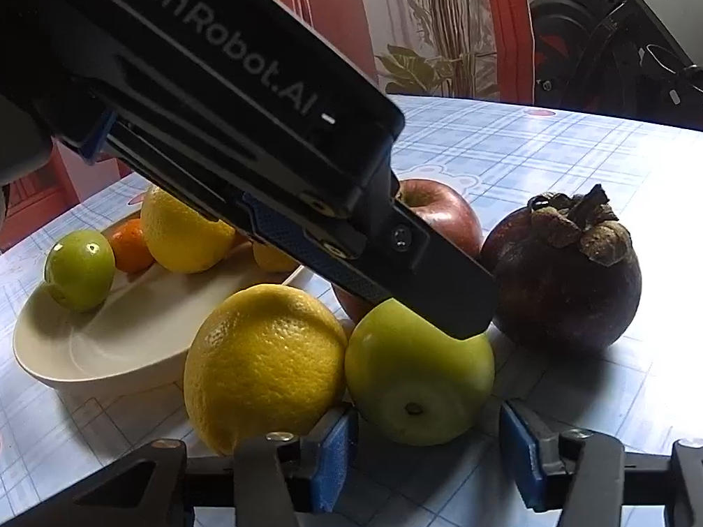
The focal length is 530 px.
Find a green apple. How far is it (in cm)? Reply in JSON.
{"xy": [420, 375], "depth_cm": 14.2}
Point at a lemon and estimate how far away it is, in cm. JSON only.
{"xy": [263, 364], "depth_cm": 15.3}
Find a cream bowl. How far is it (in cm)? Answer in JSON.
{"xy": [102, 343], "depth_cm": 24.5}
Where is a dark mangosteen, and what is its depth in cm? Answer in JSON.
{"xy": [567, 280], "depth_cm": 17.5}
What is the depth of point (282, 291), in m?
0.18
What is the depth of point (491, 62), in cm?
112.3
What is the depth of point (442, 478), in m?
0.17
